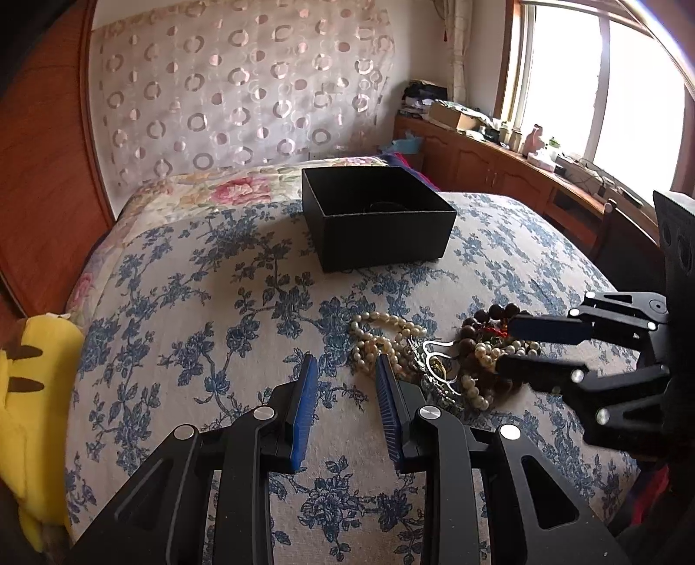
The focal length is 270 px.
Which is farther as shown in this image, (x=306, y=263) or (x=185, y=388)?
(x=306, y=263)

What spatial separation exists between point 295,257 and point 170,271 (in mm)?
131

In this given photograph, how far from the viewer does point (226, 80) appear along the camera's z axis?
126.3 centimetres

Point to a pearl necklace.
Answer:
(382, 334)

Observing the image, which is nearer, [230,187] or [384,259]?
[384,259]

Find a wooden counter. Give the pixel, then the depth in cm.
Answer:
(521, 173), 109.6 cm

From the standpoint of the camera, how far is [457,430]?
0.066 meters

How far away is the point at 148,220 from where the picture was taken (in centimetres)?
76.6

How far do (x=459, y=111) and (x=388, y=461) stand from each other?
1913 mm

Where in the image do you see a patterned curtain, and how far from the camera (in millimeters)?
[239,95], 1386 millimeters

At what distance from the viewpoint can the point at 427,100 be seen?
163.6cm

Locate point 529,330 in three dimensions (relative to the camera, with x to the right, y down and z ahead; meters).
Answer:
(0.118, 0.023, 0.142)

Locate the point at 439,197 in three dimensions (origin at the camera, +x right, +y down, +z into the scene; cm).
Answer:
(9.3, -9.9, 24.5)

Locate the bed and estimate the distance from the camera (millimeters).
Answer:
(195, 304), 200 millimeters

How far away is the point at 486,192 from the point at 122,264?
168.9cm

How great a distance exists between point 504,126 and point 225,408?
207.0 cm

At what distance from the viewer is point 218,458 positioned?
0.061m

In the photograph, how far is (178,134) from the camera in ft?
4.535

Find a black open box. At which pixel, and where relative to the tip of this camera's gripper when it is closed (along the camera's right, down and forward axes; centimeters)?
[378, 217], offset (2.5, -9.8, 7.7)

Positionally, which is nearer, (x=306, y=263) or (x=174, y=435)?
(x=174, y=435)

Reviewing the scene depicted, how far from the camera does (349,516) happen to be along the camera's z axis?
0.341 feet

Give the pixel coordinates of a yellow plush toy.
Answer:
(31, 391)

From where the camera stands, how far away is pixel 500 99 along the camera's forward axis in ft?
4.332
